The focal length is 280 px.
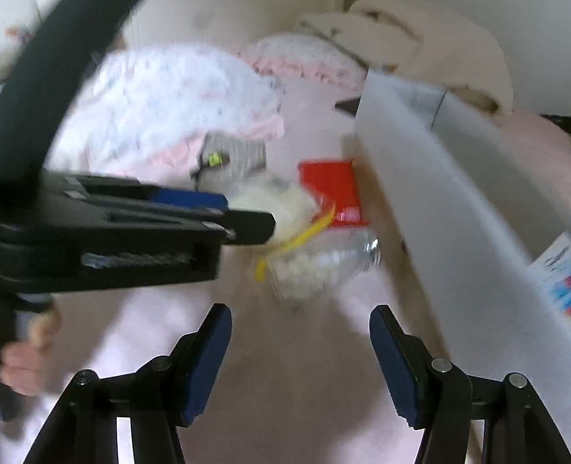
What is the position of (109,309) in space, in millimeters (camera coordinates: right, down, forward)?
(-142, 61, 185)

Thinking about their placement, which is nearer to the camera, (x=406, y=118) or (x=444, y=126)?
(x=406, y=118)

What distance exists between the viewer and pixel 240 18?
0.644 metres

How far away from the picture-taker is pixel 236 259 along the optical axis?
223mm

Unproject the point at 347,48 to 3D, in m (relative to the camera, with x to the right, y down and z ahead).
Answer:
(0.151, -0.471, 0.587)

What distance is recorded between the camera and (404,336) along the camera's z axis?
0.286 ft

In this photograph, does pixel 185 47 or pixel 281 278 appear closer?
pixel 281 278

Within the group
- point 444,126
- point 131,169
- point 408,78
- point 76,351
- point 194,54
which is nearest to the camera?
point 76,351

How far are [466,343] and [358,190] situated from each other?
19.8 centimetres

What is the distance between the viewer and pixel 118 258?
7.0 cm

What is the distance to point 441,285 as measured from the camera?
0.122 meters

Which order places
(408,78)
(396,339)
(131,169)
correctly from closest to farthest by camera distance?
(396,339) → (131,169) → (408,78)

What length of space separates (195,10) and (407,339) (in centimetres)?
81.3

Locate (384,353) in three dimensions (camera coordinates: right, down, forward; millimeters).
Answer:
(37, 45, 92)

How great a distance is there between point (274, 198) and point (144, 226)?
5.52 inches

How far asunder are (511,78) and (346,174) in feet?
3.339

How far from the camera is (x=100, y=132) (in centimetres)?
31.0

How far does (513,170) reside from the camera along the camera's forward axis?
160mm

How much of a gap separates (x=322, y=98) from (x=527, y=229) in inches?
17.89

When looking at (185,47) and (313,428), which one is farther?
(185,47)

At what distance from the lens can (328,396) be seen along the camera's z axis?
0.142m

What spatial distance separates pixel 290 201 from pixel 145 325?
0.145m

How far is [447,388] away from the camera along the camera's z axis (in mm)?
58
